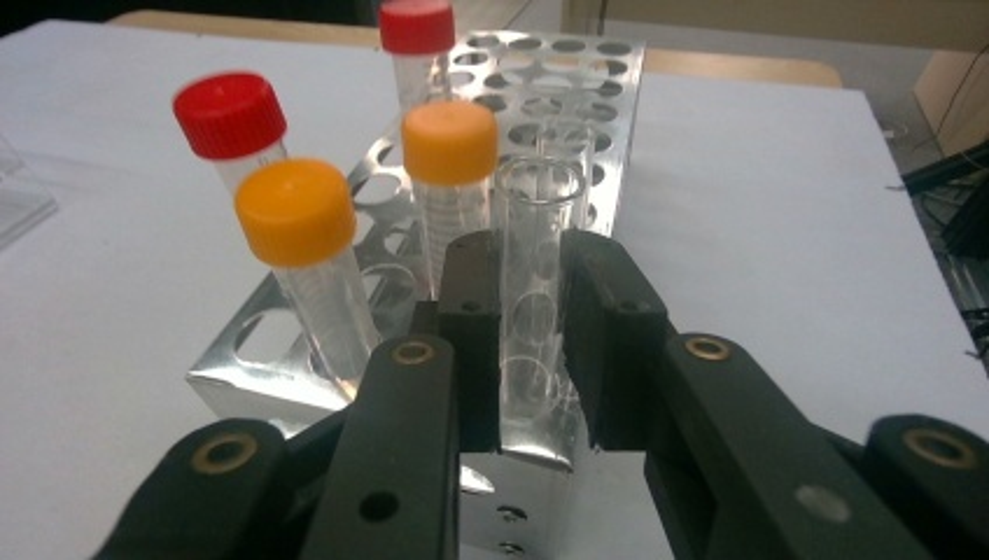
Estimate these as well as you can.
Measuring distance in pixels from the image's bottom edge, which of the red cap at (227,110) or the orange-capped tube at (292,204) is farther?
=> The red cap.
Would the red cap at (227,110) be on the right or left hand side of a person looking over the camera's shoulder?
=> Left.
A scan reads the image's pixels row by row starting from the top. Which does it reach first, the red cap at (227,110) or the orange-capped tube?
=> The red cap.
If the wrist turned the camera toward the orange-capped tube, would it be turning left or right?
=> Left.
